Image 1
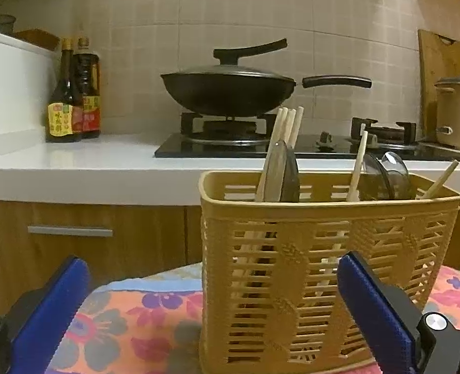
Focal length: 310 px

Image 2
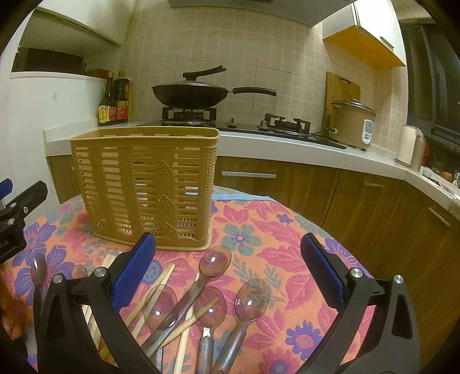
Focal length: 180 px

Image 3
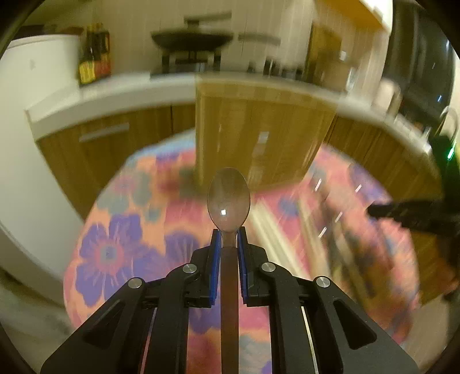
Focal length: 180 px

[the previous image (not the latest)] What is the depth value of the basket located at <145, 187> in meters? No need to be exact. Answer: Estimated at 0.17 meters.
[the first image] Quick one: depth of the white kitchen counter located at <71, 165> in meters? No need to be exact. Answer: Maybe 0.42 meters.
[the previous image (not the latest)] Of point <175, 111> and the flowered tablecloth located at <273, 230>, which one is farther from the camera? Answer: Probably point <175, 111>.
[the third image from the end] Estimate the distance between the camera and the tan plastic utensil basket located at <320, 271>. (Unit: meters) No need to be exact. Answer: Depth: 0.18 meters.
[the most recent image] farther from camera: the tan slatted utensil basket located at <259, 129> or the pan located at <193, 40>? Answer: I think the pan.
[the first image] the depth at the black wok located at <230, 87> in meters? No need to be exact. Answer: Maybe 0.60 meters.
